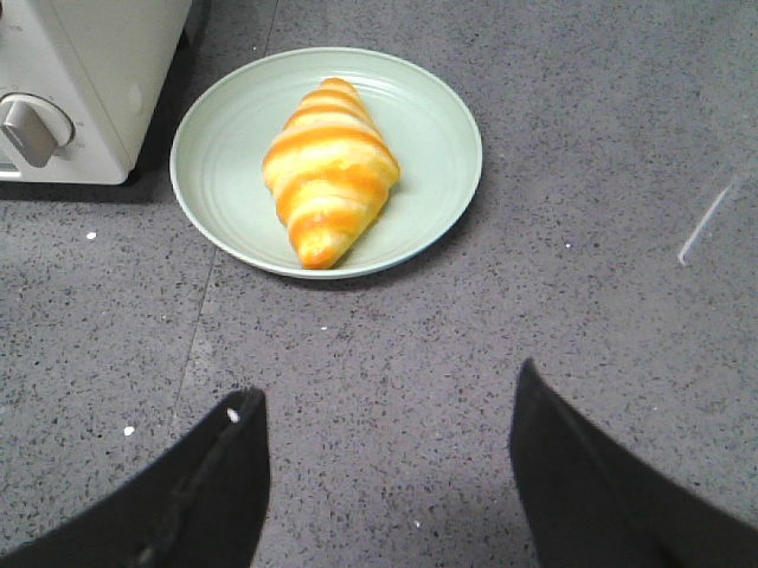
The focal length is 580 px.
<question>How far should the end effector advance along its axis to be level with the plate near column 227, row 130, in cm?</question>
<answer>31.0 centimetres</answer>
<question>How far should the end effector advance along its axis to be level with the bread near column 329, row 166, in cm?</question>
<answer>23.5 centimetres</answer>
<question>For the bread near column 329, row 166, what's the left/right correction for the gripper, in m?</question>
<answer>0.031 metres left</answer>
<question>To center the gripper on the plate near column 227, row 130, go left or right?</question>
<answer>Left</answer>
